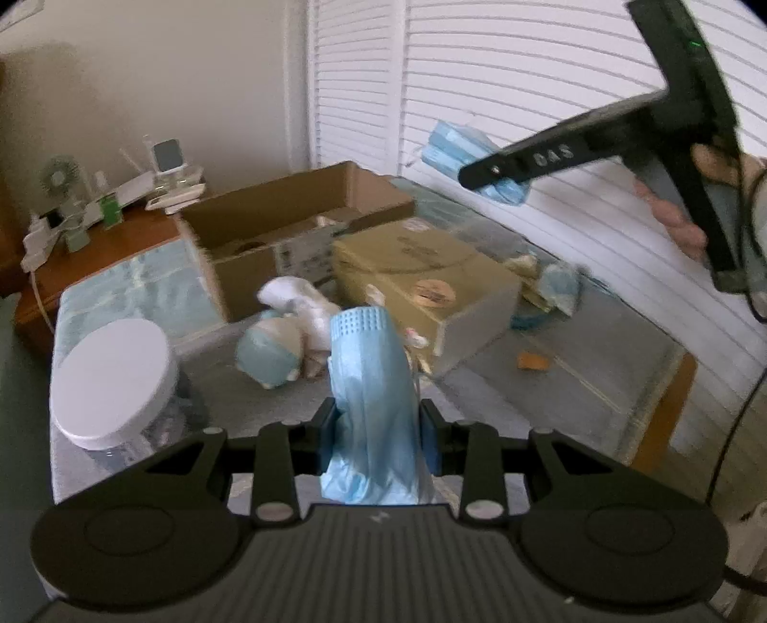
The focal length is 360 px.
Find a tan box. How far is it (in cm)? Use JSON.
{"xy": [448, 297], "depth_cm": 24.3}
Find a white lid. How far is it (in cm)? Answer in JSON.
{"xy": [118, 377], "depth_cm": 17.0}
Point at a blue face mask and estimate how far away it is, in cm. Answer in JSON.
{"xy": [377, 464], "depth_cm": 12.2}
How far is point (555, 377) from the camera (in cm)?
26.6
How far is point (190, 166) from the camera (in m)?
0.77
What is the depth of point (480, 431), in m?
0.10
